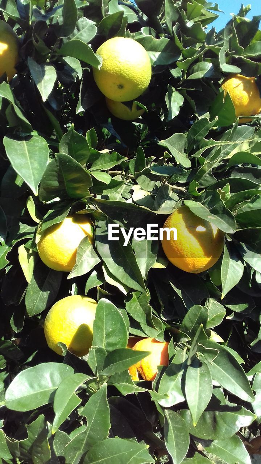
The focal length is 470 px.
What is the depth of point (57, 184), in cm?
55.9
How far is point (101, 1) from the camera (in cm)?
61.9
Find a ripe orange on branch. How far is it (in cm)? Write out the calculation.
Location: (192, 241)
Edges: (173, 212), (209, 268)
Apparent size = sqrt((209 - 173)^2 + (268 - 212)^2) = 67 px
Real size: about 8.0 cm
Depth = focal length * real size / apparent size = 470 * 8.0 / 67 = 56.1 cm
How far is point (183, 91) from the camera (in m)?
0.667
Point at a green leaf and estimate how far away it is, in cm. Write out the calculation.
Location: (219, 422)
Edges: (187, 425), (255, 416)
Apparent size = sqrt((255 - 187)^2 + (425 - 416)^2) = 69 px
Real size: about 8.2 cm
Depth = focal length * real size / apparent size = 470 * 8.2 / 69 = 55.9 cm
